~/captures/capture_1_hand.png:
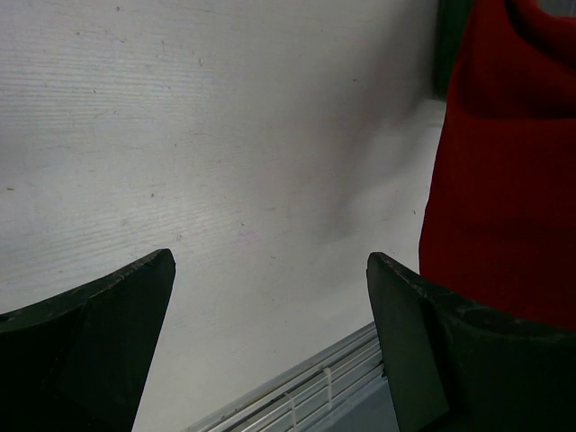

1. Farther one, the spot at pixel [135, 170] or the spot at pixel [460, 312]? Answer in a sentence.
My answer is the spot at pixel [135, 170].
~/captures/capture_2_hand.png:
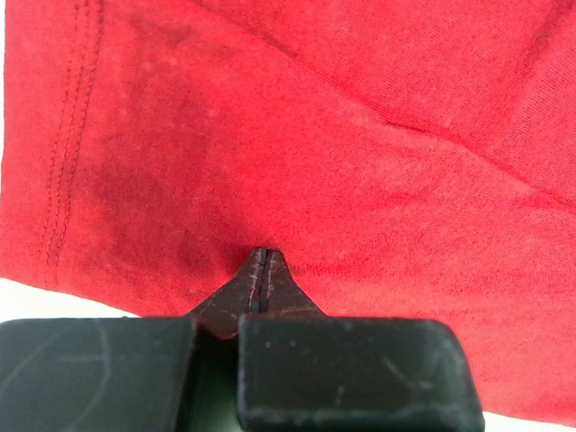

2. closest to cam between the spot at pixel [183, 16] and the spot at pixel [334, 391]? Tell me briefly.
The spot at pixel [334, 391].
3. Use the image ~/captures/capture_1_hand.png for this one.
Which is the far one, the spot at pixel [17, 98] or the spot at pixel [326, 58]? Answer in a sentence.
The spot at pixel [326, 58], it's more distant.
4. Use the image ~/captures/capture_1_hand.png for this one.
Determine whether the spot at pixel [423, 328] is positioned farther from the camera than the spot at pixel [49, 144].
no
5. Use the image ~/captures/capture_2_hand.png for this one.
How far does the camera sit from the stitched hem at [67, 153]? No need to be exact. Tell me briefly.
Depth: 131 mm.
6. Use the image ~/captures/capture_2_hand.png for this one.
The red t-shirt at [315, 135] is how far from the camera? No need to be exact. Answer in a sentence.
The red t-shirt at [315, 135] sits about 123 mm away.
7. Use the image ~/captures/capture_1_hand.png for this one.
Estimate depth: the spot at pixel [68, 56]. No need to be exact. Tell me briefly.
Roughly 238 mm.
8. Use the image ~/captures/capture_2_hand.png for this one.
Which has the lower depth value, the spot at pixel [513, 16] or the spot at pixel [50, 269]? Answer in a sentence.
The spot at pixel [513, 16] sits closer.
